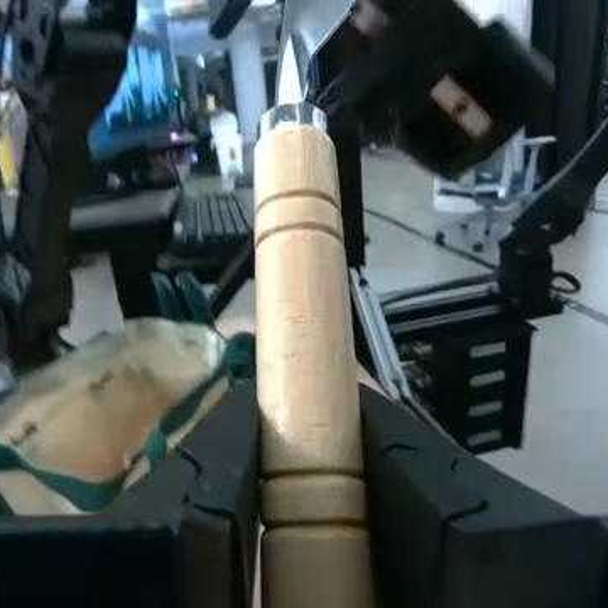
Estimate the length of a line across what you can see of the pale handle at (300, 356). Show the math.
Physical span ~ 1.7 cm
Edge pixels: (255, 358), (353, 355)
Apparent span = sqrt((353 - 255)**2 + (358 - 355)**2) = 98 px
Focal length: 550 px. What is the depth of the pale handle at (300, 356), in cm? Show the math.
Distance = focal length * physical span / apparent span = 550 * 1.7 / 98 = 9.5 cm
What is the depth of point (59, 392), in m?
0.344
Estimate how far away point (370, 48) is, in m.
0.211
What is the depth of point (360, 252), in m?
0.634
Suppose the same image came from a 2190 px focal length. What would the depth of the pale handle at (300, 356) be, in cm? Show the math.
Distance = focal length * physical span / apparent span = 2190 * 1.7 / 98 = 38.0 cm
